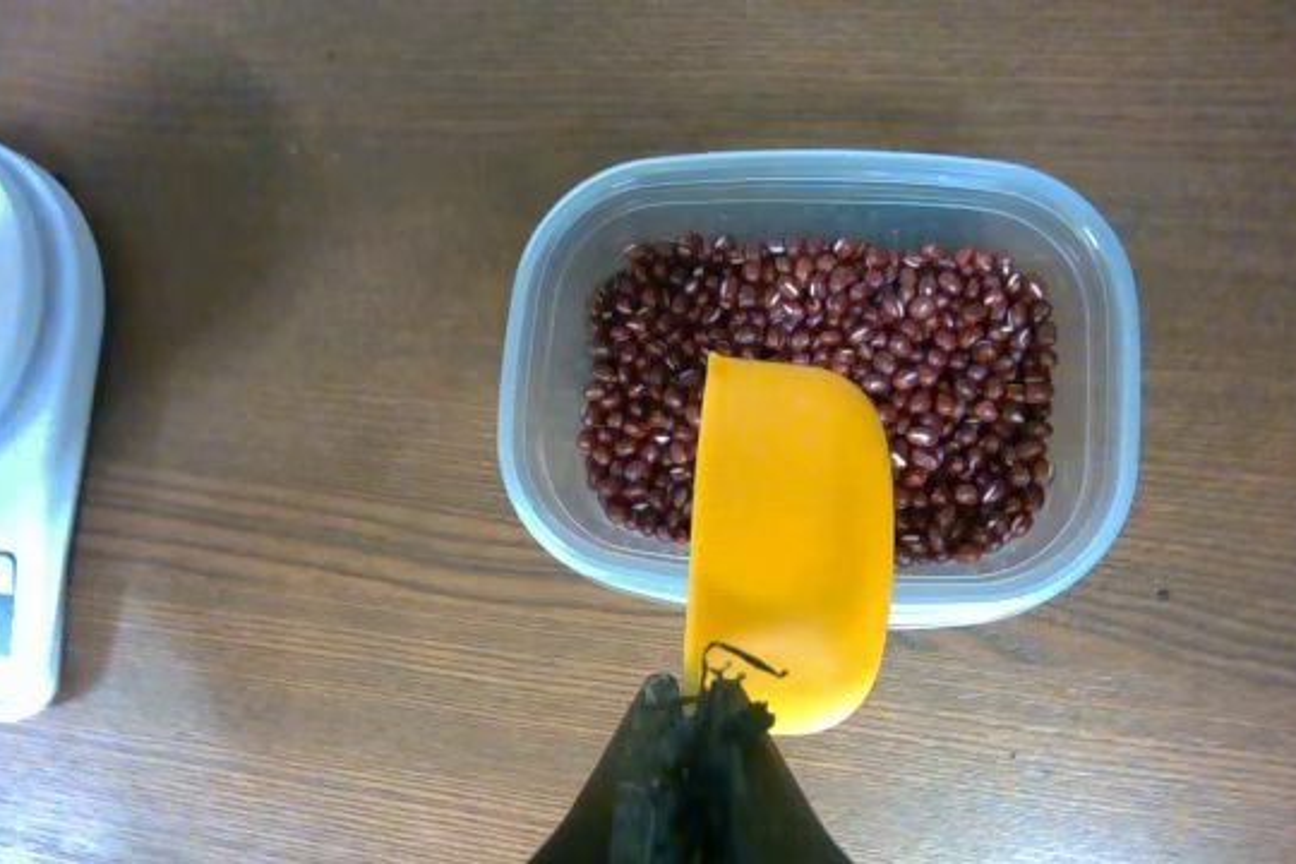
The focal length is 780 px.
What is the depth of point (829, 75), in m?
0.28
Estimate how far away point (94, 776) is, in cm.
28.9
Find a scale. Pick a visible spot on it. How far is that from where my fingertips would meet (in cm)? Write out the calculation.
Where the fingertips would meet: at (699, 717), depth ≈ 9.5 cm
Scale: at (22, 289), depth ≈ 28.0 cm
Ahead = object depth - fingertip depth = 28.0 - 9.5 = 18.5 cm
Right of the fingertips ≈ -24.6 cm
Down from the fingertips ≈ -8.6 cm
Total distance = √(ahead² + right² + down²) = √(18.5² + (-24.6)² + (-8.6)²) = 32.0 cm
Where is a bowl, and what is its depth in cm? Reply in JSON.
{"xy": [896, 200], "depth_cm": 20.9}
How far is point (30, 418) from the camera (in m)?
0.28
